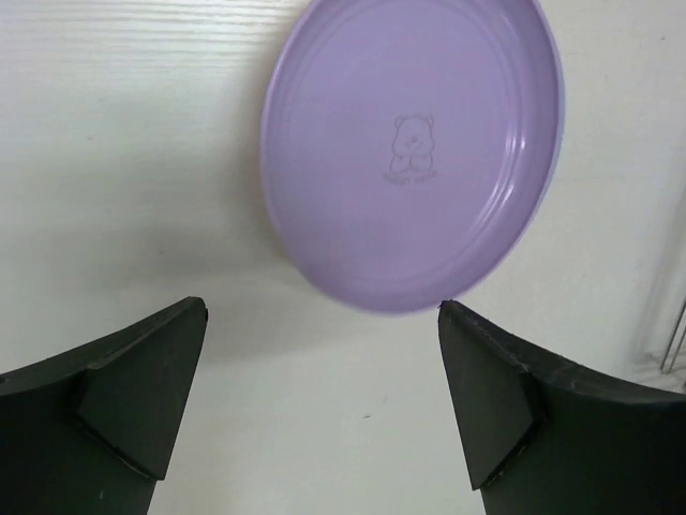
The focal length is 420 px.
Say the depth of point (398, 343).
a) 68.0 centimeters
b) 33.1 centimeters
b)
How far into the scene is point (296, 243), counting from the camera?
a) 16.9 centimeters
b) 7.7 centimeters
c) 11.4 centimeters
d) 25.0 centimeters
d)
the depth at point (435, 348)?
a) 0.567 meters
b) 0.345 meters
b)
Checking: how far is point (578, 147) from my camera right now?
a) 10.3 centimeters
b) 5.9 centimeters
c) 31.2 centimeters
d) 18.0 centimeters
c)
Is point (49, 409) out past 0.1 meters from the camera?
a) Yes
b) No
b)
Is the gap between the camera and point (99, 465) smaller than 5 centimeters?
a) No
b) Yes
a)
